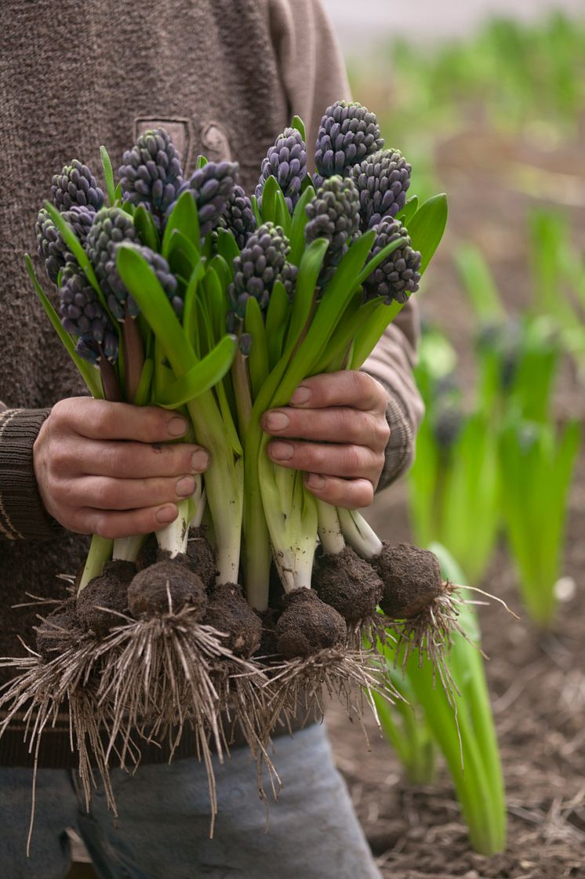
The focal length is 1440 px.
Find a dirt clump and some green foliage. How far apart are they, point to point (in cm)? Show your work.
Dirt clump: at (347, 585), depth ≈ 76.0 cm
Green foliage: at (455, 726), depth ≈ 99.1 cm
Difference in the image plane ≈ 14.7 cm
Depth difference = 99.1 - 76.0 = 23.1 cm
Straight-line distance = √(difference in the image plane² + depth difference²) = √(14.7² + 23.1²) = 27.4 cm
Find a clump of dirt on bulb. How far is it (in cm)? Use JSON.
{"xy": [166, 590], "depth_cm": 70.3}
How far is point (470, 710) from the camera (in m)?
0.999
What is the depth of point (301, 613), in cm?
73.4
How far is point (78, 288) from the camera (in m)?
0.686
